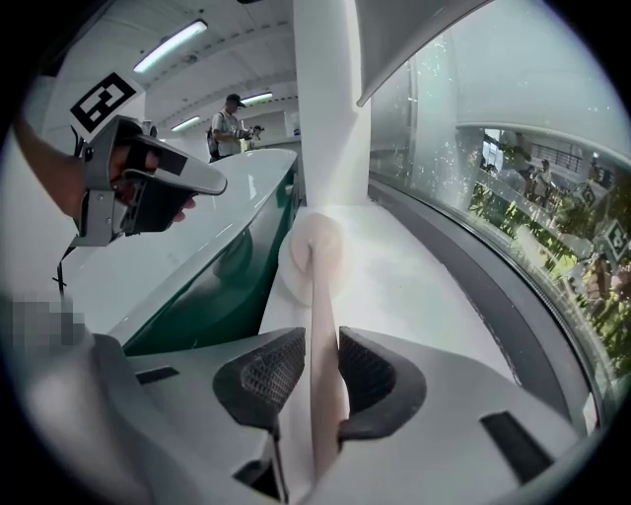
Q: Say the depth of the ledge at column 423, row 276. Use a full sentence.
A: The estimated depth of the ledge at column 423, row 276 from the camera is 200 millimeters.
Q: Say the depth of the spot at pixel column 342, row 144. Use a full sentence.
A: The estimated depth of the spot at pixel column 342, row 144 from the camera is 382 millimeters.
Q: Say the depth of the spot at pixel column 242, row 158. Use a full sentence.
A: The estimated depth of the spot at pixel column 242, row 158 from the camera is 880 millimeters.
Q: Say the depth of the spot at pixel column 388, row 221. Use a full sentence.
A: The estimated depth of the spot at pixel column 388, row 221 from the camera is 366 millimeters.
Q: Say the depth of the spot at pixel column 322, row 173. Use a full sentence.
A: The estimated depth of the spot at pixel column 322, row 173 from the camera is 433 millimeters.
Q: Say the depth of the spot at pixel column 319, row 195. Use a full sentence.
A: The estimated depth of the spot at pixel column 319, row 195 from the camera is 475 millimeters.
